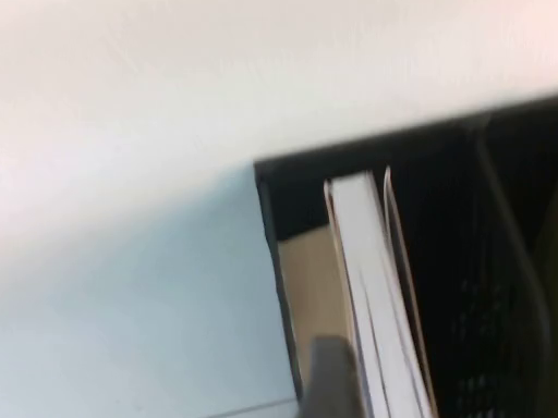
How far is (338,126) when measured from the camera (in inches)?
11.11

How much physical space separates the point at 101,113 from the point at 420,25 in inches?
4.89

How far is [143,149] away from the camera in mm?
273

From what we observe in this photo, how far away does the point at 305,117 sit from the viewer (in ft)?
0.899

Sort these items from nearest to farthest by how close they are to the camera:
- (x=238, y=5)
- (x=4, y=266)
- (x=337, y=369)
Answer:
(x=337, y=369)
(x=238, y=5)
(x=4, y=266)

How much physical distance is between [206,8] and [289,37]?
0.033 meters

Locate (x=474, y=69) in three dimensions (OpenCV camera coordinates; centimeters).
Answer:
(7.9, -5.6, 27.1)

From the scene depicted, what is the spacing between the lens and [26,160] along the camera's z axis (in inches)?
10.39

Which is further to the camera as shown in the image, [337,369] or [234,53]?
[234,53]

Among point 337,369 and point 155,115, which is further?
point 155,115

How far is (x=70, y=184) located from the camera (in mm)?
281

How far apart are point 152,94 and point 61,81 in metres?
0.033

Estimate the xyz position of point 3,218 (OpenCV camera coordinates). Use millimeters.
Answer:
(-122, 4, 289)

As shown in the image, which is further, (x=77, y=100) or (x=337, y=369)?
(x=77, y=100)

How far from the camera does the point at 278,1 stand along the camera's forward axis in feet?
0.742

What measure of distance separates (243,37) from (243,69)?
0.57 inches

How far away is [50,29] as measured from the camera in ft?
0.717

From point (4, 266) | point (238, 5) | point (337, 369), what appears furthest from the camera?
point (4, 266)

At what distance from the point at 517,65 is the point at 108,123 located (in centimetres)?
16.6

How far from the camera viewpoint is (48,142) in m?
0.258

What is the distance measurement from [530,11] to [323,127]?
89 mm

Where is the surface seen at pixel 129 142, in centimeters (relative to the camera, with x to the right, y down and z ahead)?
(-6.1, -2.8, 26.7)

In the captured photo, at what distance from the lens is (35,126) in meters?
0.251
